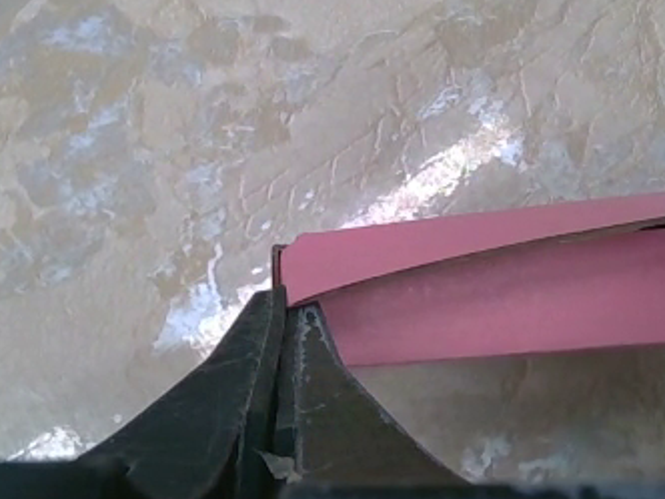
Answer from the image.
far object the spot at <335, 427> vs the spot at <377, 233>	The spot at <377, 233>
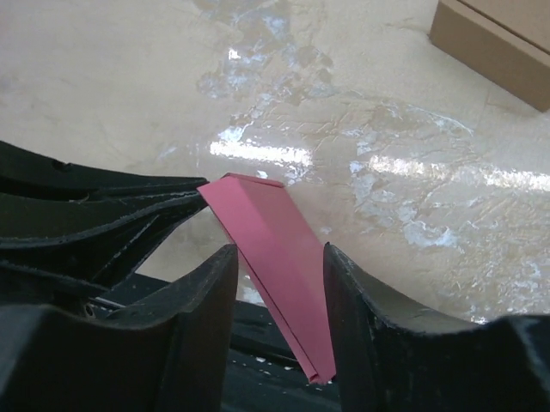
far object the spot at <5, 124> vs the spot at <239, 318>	The spot at <5, 124>
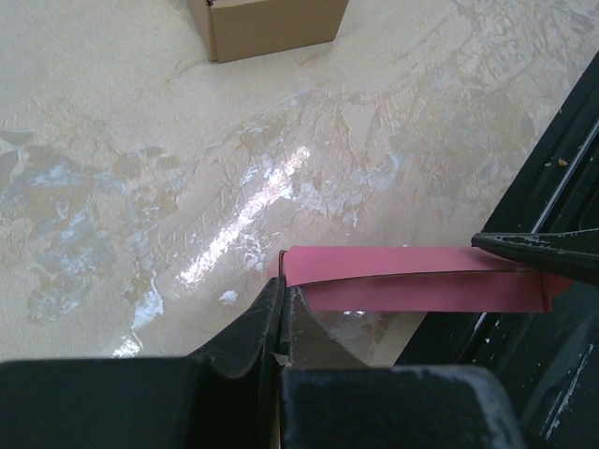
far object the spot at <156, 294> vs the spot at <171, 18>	The spot at <171, 18>
